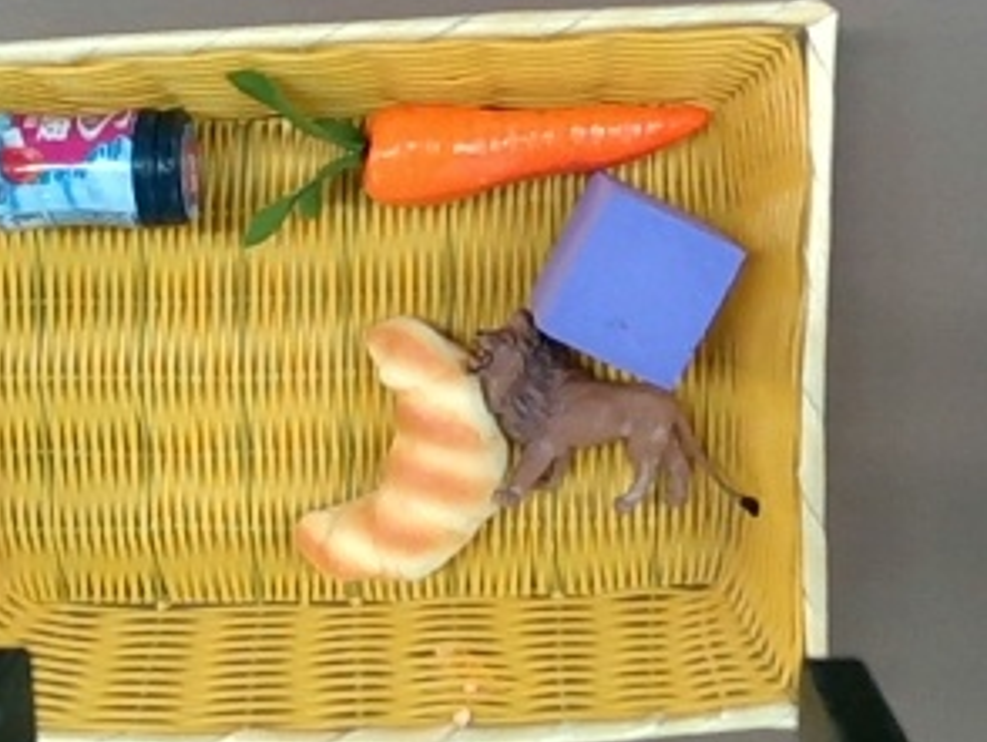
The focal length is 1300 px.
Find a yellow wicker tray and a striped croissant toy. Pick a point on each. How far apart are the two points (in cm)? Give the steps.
Yellow wicker tray: at (99, 418), depth ≈ 57.0 cm
Striped croissant toy: at (434, 495), depth ≈ 54.1 cm
Difference across the image ≈ 15.2 cm
Depth difference = 57.0 - 54.1 = 2.9 cm
Total distance = √(difference across the image² + depth difference²) = √(15.2² + 2.9²) = 15.5 cm
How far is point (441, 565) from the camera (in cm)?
57.4
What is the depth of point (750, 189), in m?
0.54
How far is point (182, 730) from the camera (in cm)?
53.1
